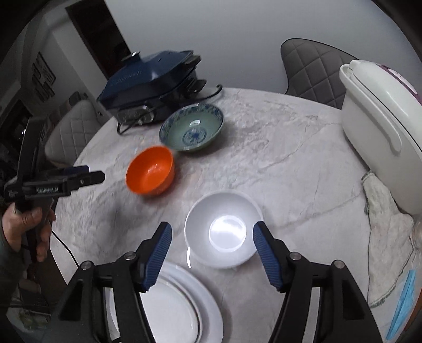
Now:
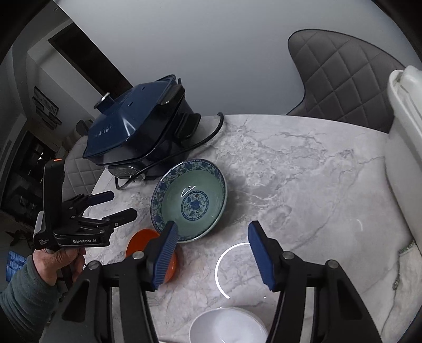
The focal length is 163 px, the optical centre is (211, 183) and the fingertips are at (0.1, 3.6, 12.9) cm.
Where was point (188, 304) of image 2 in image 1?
[180, 214]
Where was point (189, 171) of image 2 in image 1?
[193, 113]
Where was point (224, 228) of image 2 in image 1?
[217, 150]
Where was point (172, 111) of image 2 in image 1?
[187, 73]
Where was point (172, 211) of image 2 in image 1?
[175, 139]
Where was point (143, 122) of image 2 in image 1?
[167, 72]
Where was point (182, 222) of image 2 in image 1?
[183, 146]
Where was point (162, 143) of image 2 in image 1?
[174, 92]
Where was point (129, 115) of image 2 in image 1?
[156, 66]
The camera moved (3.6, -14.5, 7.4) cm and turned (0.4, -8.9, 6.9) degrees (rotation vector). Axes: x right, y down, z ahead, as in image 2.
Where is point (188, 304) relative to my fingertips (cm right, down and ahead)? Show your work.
Same point in image 1: (180, 214)
Lens distortion: too large to triangulate
Depth by eye ≈ 22.0 cm
Right of the camera ≈ -4.0 cm
Down from the camera ≈ 20.8 cm
From the fingertips = (right, down, depth) - fingertips = (-4.0, 20.8, 22.0) - (0.1, 3.6, 12.9) = (-4.1, 17.2, 9.1) cm
Between the fingers? no
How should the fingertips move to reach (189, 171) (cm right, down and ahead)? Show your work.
Same point in image 1: (193, 113)
Lens distortion: too large to triangulate
Depth by eye ≈ 30.3 cm
Right of the camera ≈ -4.3 cm
Down from the camera ≈ -2.2 cm
From the fingertips = (right, down, depth) - fingertips = (-4.3, -2.2, 30.3) - (0.1, 3.6, 12.9) = (-4.4, -5.8, 17.4) cm
Between the fingers? no
